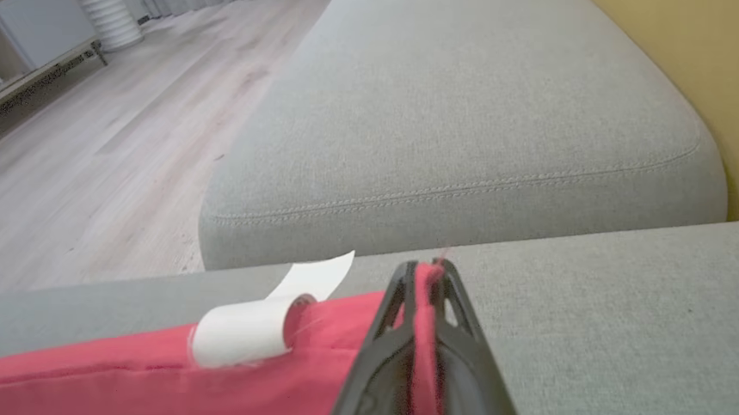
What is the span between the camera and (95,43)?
269.5cm

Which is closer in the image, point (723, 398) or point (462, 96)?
point (723, 398)

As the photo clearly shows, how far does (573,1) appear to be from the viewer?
65.9cm

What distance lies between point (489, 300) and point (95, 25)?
328.1 centimetres

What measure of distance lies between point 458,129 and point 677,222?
22.6cm

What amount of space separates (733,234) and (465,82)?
0.318m

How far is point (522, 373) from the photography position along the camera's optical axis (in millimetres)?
190

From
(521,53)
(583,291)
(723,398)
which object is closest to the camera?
(723,398)

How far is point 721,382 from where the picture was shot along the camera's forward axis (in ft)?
0.529

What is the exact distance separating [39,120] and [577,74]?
247.6 cm

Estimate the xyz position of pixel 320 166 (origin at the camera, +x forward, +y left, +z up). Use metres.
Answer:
(0.454, 0.049, 0.042)

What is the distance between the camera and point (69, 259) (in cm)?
112.9

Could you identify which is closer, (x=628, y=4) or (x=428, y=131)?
(x=428, y=131)

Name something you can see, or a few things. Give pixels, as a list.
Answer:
- white label [256, 323]

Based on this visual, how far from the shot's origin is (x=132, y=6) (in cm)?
342.2

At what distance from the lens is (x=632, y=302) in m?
0.209

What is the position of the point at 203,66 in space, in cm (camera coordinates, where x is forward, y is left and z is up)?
(220.9, 79.2, 67.6)

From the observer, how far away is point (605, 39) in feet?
1.709
